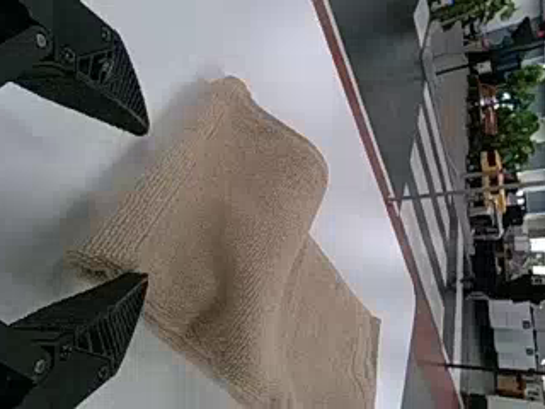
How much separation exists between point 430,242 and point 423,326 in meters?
1.111

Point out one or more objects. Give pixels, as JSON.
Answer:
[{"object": "towel", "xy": [239, 196]}]

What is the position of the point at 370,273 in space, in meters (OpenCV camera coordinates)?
(0.149, 0.105, 0.555)

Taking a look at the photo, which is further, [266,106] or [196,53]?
[266,106]

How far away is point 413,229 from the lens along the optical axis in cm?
411.0

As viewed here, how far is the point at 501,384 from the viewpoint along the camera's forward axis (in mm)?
6594

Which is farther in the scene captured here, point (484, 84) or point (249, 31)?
point (484, 84)

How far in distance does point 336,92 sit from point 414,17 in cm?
646.9

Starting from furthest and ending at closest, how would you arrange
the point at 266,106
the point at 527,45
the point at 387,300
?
the point at 527,45 → the point at 387,300 → the point at 266,106

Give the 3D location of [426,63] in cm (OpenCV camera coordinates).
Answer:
(259.7, -236.8, 608.7)

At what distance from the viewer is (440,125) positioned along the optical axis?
21.211 ft

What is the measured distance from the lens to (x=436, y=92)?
650.1 centimetres

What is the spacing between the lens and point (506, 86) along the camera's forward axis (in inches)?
441.65

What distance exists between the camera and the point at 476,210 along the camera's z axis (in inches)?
305.70

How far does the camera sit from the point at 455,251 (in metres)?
6.408

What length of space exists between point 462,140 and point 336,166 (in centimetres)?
945.7

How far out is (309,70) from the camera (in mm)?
444

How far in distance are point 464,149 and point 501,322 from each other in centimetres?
399.1
